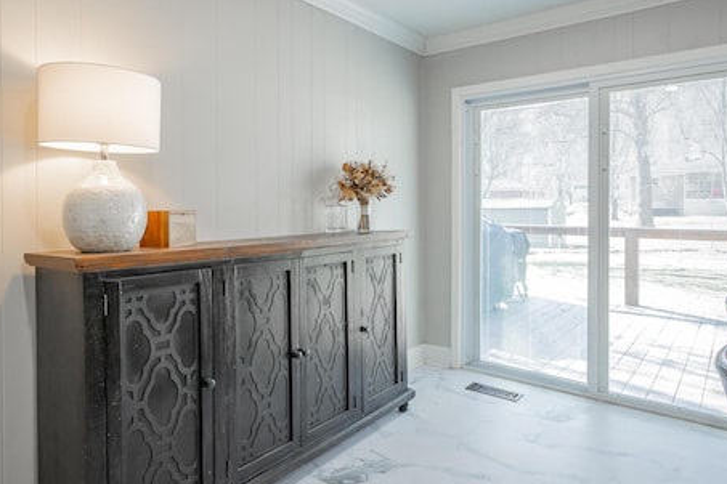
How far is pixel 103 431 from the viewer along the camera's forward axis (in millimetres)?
1627

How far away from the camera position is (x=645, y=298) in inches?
122

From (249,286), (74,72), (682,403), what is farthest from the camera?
(682,403)

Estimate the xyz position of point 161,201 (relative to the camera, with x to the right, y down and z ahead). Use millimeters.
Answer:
(-890, -183, 2170)

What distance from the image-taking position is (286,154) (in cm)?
279

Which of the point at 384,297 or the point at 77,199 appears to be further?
the point at 384,297

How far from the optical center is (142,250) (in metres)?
1.81

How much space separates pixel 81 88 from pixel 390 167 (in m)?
2.30

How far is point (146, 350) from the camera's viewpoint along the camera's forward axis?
5.71ft

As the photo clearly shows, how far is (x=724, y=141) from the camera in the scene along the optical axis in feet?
9.07

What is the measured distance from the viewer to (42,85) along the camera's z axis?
5.31ft

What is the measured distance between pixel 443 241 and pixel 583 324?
1.14 m

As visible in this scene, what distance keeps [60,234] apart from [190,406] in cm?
81

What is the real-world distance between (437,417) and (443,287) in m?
1.13

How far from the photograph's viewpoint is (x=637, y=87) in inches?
119

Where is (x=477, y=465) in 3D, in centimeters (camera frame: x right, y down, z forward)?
(55, 108, 244)

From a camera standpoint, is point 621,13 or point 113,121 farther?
point 621,13

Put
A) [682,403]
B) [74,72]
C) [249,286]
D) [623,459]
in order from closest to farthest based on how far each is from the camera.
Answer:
1. [74,72]
2. [249,286]
3. [623,459]
4. [682,403]

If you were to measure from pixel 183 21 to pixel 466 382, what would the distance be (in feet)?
9.40

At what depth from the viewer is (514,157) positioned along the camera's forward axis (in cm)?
359

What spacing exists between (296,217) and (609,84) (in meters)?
2.13

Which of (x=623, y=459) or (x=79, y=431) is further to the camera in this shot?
(x=623, y=459)

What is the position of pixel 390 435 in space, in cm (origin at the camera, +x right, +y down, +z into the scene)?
(15, 107, 278)
